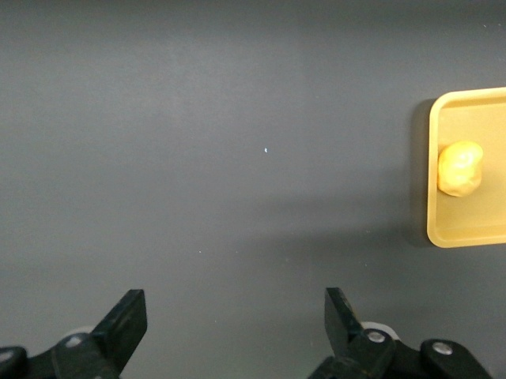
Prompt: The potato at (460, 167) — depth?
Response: 19.1 inches

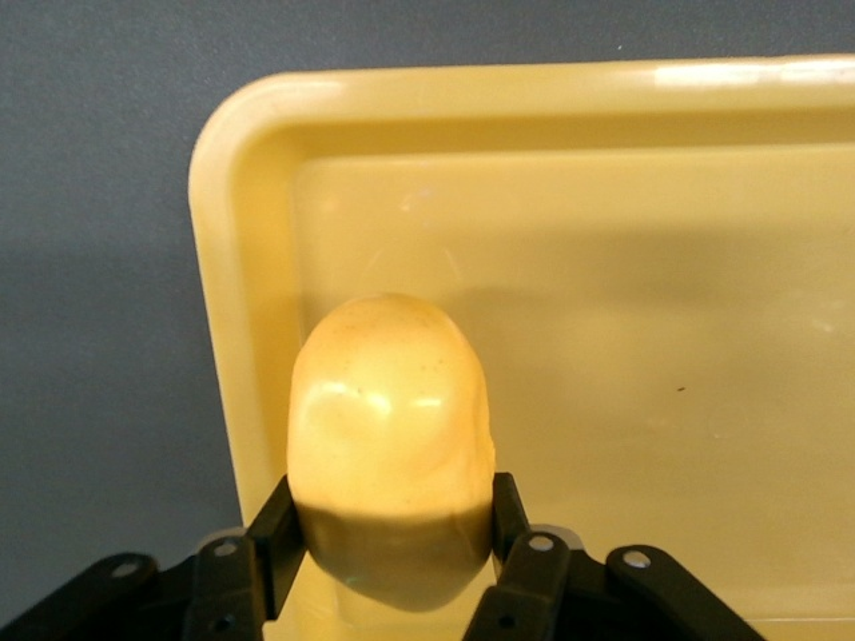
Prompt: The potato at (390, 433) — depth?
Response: 5.1 inches

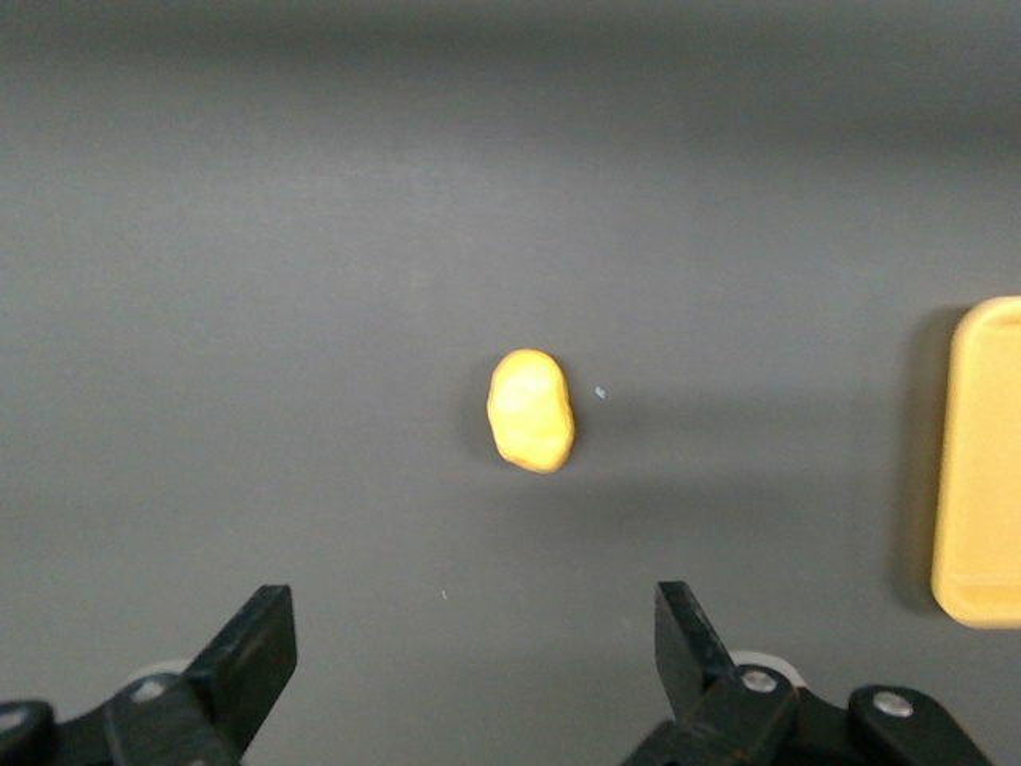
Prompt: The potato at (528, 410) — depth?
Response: 17.9 inches

